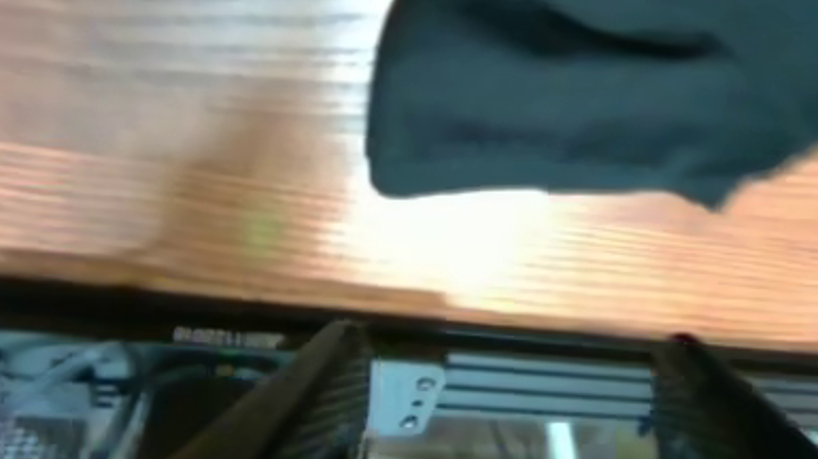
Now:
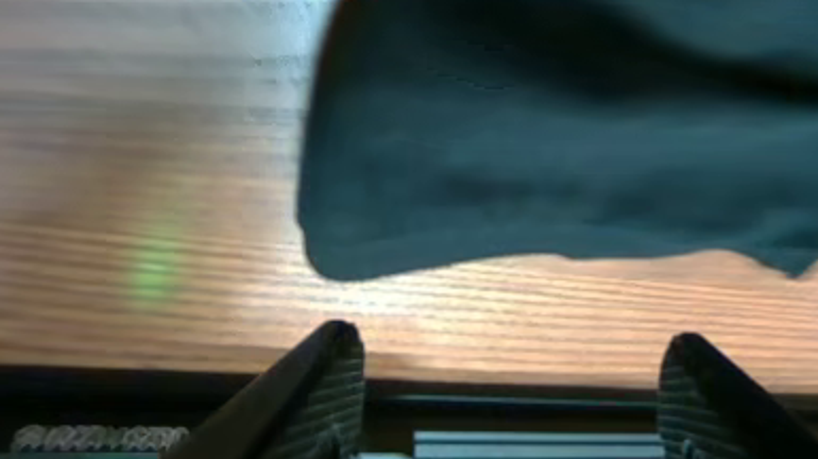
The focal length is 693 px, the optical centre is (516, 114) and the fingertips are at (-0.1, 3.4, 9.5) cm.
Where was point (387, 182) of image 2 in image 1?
[421, 125]
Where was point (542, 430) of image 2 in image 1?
[551, 360]
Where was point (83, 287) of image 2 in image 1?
[222, 223]
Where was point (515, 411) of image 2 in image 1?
[527, 347]
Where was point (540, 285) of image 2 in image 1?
[534, 227]
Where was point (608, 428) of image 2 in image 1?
[604, 362]
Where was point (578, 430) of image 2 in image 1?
[580, 362]
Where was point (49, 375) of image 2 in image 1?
[192, 300]
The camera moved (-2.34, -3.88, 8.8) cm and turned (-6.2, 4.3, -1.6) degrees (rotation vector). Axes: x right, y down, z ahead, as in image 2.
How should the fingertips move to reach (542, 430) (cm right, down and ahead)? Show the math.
In image 1: (551, 360)
Lens distortion: small
Without the rotation = (551, 360) rotated by (6.2, -4.3, 1.6) degrees = (493, 278)
Parallax in y = 278 - 430 = -152 px
Pixels from centre = 278 - 114 = 164 px
Depth = (focal length × move down - pixels from centre × move ahead) / parallax = (693 × (-3.88) - 164 × 8.8) / (-152) = (-2688.84 - 1443.2) / (-152) = -4132.04 / (-152) = 27.2 cm
Right of the camera = (x - centre x) × depth / focal length = (542 - 516) × 27.2 / 693 = 1.0 cm
Down from the camera = (y - centre y) × depth / focal length = (430 - 114) × 27.2 / 693 = 12.4 cm
From the fingertips = (right, down, depth) - fingertips = (1.0, 12.4, 27.2) - (-0.1, 3.4, 9.5) = (1.1, 9.0, 17.7) cm
Between the fingers? no
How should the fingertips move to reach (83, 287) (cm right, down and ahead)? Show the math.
In image 1: (222, 223)
Lens distortion: small
Without the rotation = (222, 223) rotated by (6.2, -4.3, 1.6) degrees = (160, 140)
Parallax in y = 140 - 287 = -147 px
Pixels from centre = 140 - 114 = 26 px
Depth = (focal length × move down - pixels from centre × move ahead) / parallax = (693 × (-3.88) - 26 × 8.8) / (-147) = (-2688.84 - 228.8) / (-147) = -2917.64 / (-147) = 19.8 cm
Right of the camera ≈ -12.5 cm
Down from the camera ≈ 5.0 cm
From the fingertips = (right, down, depth) - fingertips = (-12.5, 5.0, 19.8) - (-0.1, 3.4, 9.5) = (-12.4, 1.6, 10.3) cm
Between the fingers? no
